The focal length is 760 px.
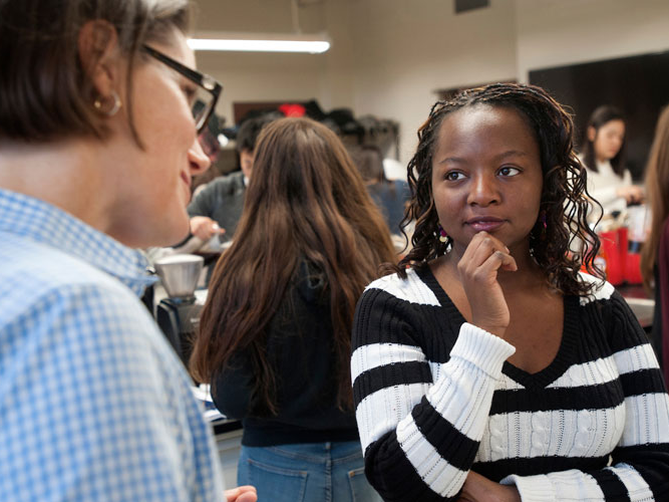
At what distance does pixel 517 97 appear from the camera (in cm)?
124

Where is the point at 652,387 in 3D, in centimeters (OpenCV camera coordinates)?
(50, 21, 120)

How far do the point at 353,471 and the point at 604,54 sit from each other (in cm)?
545

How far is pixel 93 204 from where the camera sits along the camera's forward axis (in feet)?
2.25

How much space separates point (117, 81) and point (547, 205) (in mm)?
811

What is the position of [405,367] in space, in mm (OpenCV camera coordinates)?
(108, 178, 1161)

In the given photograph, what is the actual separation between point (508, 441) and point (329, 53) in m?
8.79

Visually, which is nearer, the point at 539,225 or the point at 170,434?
the point at 170,434

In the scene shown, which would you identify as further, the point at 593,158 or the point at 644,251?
the point at 593,158

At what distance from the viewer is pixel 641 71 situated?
5977mm

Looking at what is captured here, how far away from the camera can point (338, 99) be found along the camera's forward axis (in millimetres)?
9566

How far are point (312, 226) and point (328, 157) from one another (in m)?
0.19

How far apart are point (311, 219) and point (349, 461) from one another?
1.93 ft

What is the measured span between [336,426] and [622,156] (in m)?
3.63

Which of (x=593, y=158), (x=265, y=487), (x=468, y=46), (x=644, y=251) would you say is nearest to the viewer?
(x=265, y=487)

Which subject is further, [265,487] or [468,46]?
[468,46]

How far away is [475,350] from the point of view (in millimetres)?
1075

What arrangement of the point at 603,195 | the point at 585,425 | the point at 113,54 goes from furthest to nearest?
the point at 603,195 → the point at 585,425 → the point at 113,54

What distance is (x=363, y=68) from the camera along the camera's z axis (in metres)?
9.49

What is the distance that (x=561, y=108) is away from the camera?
1258 mm

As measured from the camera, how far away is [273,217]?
1838 millimetres

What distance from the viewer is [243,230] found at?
6.16 ft

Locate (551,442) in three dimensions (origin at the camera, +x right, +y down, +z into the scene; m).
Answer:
(0.32, 0.28, 1.13)
